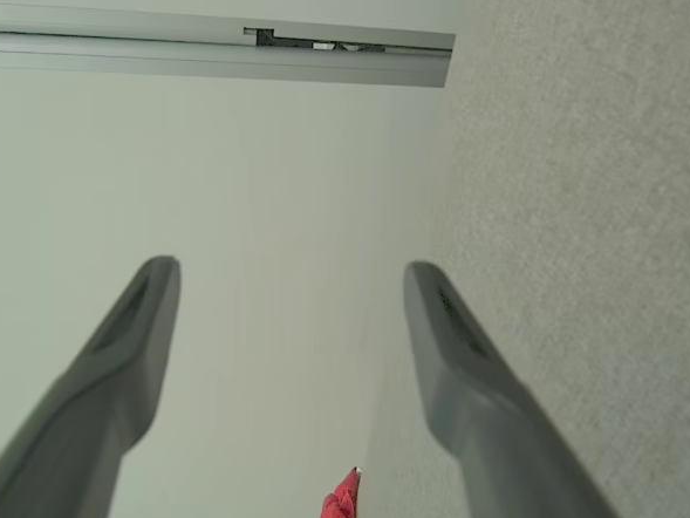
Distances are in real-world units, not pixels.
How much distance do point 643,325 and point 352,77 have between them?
561mm

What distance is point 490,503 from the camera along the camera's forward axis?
7.3 cm

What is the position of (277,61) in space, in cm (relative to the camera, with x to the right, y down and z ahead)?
(-8.0, -23.2, 66.0)

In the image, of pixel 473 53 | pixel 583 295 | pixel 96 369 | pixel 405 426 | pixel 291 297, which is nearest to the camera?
pixel 96 369

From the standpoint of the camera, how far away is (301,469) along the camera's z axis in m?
1.136

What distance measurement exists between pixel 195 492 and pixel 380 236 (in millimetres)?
702

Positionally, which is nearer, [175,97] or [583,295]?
[583,295]

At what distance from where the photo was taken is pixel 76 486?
0.212 feet

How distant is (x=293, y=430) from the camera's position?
1061 mm

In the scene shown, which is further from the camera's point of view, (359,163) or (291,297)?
(291,297)

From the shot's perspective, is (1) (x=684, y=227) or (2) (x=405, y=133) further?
(2) (x=405, y=133)

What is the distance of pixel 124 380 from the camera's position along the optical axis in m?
0.078

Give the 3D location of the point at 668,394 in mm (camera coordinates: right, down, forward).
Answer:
(93, 39, 172)

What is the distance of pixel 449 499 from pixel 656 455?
0.585 feet

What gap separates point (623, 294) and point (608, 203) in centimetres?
3.1

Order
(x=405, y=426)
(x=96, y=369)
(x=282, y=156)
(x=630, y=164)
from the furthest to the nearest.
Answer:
1. (x=282, y=156)
2. (x=405, y=426)
3. (x=630, y=164)
4. (x=96, y=369)

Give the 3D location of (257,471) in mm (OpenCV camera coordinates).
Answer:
(-175, 417, 1127)

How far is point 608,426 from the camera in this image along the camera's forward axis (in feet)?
0.647

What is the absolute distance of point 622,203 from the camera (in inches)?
7.50

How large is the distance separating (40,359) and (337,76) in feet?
2.112

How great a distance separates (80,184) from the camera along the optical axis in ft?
2.357

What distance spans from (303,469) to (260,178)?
653 millimetres

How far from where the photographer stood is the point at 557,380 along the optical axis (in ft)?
0.743
